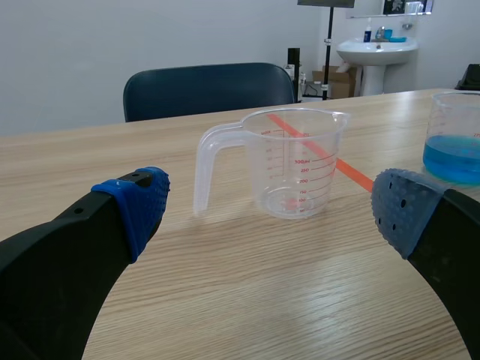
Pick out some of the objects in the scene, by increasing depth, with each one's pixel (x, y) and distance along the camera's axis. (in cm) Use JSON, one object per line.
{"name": "clear plastic measuring cup", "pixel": [292, 153], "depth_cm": 22.9}
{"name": "cup with blue liquid", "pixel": [451, 153], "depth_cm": 31.4}
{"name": "red tape strip", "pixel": [352, 173], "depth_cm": 35.5}
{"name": "dark blue chair", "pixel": [168, 92], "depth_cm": 71.7}
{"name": "black stand", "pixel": [293, 58], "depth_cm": 180.8}
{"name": "black stand", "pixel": [325, 86], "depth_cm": 182.4}
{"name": "white pedestal sink", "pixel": [374, 58], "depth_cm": 210.6}
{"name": "metal faucet", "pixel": [380, 34], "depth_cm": 223.3}
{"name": "soap bottle", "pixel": [368, 31], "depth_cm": 223.3}
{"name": "cardboard box", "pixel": [342, 85], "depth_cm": 242.8}

